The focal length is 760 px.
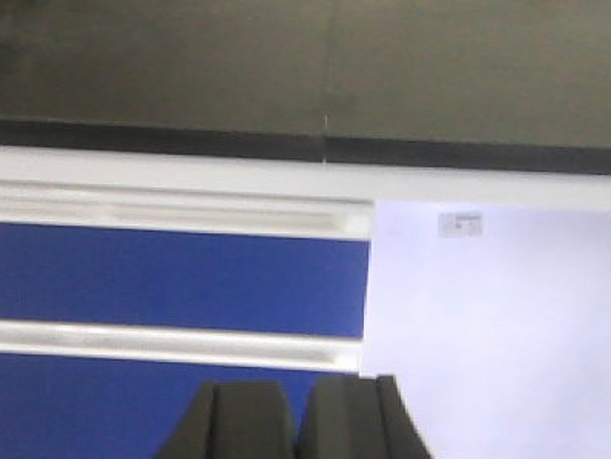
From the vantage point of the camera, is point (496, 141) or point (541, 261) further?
point (541, 261)

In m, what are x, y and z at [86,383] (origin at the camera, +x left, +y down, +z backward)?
(0.216, 0.152, -0.744)

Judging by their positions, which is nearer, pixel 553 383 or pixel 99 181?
pixel 99 181

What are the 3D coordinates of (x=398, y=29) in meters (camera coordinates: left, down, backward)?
(-0.099, -0.212, -0.809)

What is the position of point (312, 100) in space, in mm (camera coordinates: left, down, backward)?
(-6, -109, -636)

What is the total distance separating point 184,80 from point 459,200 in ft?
0.854

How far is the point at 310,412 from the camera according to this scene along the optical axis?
105 mm

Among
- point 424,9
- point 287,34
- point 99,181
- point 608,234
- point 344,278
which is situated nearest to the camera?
point 99,181

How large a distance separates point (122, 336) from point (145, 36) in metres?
0.303

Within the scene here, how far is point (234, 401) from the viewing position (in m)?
0.106

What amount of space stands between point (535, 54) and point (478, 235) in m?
0.331

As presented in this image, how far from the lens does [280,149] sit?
1.920ft

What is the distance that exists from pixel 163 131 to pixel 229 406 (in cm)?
49.8

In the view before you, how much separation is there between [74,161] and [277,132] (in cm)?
16.7

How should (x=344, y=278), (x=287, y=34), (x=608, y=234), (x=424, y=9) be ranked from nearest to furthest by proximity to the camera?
(x=344, y=278) < (x=287, y=34) < (x=424, y=9) < (x=608, y=234)

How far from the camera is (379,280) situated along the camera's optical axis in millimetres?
1077

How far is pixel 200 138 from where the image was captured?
584mm

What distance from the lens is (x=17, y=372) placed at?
2.436 ft

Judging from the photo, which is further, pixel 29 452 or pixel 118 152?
pixel 29 452

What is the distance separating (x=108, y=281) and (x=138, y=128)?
168 mm

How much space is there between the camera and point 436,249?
1043 millimetres

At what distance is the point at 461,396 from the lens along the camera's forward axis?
1.173 meters

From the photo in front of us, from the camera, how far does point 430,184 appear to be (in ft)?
1.959
